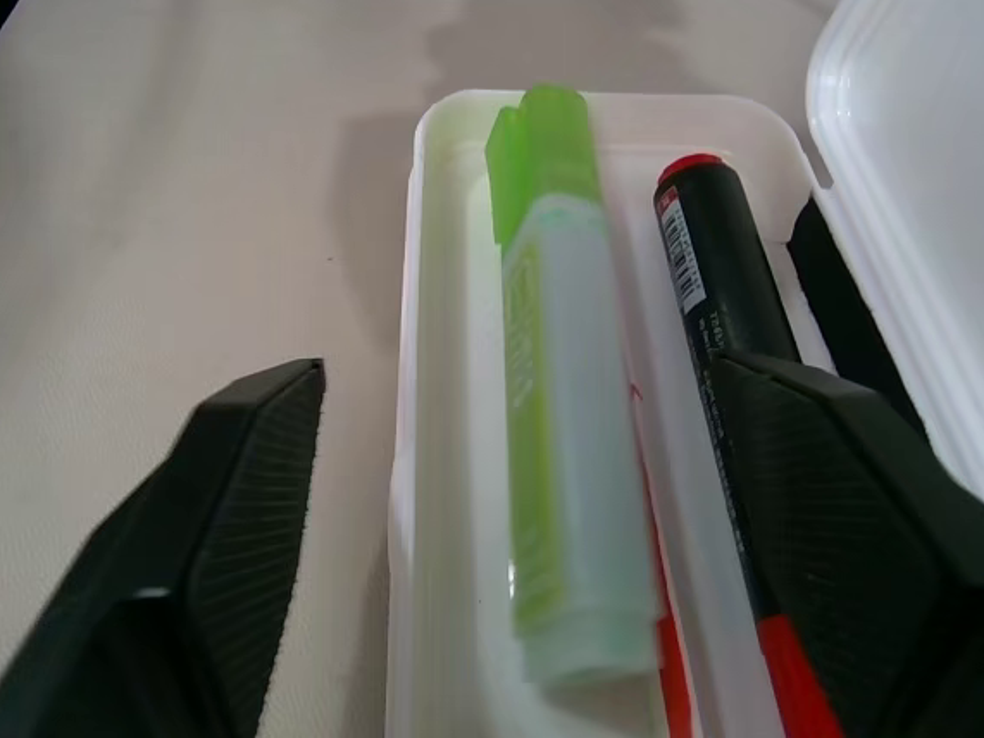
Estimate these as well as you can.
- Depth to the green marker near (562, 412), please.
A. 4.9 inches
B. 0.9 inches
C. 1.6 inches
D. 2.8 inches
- A
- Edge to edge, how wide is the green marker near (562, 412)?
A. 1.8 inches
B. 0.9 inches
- B
